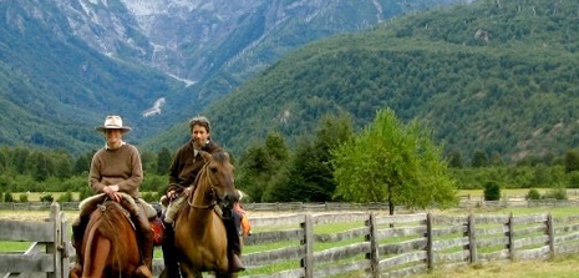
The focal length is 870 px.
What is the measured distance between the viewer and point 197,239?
1097 cm

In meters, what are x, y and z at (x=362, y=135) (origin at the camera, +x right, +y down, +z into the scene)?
(5.13, -0.26, 60.58)

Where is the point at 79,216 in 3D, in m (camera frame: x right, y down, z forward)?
(-2.65, 0.97, 10.85)

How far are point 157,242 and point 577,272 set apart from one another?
12359 mm

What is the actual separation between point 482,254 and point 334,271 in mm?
6830

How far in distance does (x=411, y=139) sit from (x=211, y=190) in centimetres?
4502

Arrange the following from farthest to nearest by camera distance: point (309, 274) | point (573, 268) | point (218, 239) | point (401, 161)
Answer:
point (401, 161) > point (573, 268) > point (309, 274) > point (218, 239)

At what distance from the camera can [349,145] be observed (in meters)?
62.4

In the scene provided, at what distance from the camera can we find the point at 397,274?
748 inches

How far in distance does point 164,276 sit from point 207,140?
1.90 metres

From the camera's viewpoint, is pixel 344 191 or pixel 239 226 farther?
pixel 344 191

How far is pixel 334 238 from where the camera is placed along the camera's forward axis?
17.5m

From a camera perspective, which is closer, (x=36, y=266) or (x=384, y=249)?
(x=36, y=266)

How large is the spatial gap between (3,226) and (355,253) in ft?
28.0

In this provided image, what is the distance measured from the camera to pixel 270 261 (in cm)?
1554

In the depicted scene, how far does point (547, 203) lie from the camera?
78.6 metres

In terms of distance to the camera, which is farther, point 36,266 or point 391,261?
point 391,261

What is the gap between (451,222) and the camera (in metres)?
27.1

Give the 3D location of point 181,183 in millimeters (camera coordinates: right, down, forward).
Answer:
(-1462, 605, 11661)

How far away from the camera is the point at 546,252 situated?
82.4ft

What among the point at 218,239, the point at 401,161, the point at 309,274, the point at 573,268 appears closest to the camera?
the point at 218,239

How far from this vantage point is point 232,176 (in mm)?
10329

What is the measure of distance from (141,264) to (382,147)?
45063 mm
